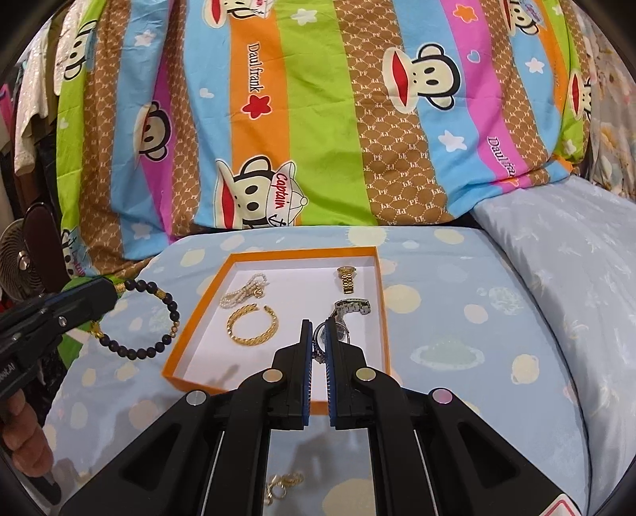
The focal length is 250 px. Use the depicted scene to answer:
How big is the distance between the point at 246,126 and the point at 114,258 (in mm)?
493

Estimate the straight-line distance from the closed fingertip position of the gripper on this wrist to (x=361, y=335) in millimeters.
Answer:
121

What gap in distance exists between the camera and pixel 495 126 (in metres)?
0.41

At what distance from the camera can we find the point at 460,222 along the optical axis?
16.11 inches

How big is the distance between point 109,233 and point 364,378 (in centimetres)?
71.1

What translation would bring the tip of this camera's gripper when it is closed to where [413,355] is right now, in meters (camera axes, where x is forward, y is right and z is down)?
(0.080, 0.087, 0.047)

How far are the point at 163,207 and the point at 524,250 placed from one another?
78.8cm

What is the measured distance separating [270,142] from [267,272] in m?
0.31

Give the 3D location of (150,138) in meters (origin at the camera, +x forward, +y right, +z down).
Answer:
(0.510, -0.483, -0.369)

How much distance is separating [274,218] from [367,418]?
451 millimetres

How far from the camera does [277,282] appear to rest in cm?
32.5

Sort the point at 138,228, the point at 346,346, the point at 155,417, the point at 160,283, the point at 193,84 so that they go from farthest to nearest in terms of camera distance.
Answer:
the point at 138,228, the point at 193,84, the point at 160,283, the point at 155,417, the point at 346,346

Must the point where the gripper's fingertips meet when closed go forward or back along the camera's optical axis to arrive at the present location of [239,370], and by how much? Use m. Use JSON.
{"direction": "forward", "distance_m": 0.092}

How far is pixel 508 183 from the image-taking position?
0.38 metres

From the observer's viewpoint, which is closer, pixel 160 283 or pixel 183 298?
pixel 183 298

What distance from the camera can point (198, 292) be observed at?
0.33 metres

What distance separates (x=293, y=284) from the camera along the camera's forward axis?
0.32m

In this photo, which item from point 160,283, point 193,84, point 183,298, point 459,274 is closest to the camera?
point 459,274

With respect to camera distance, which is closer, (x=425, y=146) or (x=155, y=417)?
(x=155, y=417)

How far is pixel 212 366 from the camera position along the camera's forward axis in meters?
0.23

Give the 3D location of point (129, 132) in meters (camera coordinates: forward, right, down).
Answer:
(0.410, -0.478, -0.340)

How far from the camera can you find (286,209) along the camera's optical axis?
48.0 cm

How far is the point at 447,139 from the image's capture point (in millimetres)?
422

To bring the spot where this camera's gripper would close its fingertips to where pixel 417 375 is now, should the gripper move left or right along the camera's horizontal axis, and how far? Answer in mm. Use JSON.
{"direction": "right", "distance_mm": 86}

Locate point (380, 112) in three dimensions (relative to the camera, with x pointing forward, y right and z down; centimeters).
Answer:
(44.1, 13.0, -33.1)

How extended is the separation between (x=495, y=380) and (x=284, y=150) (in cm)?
52.0
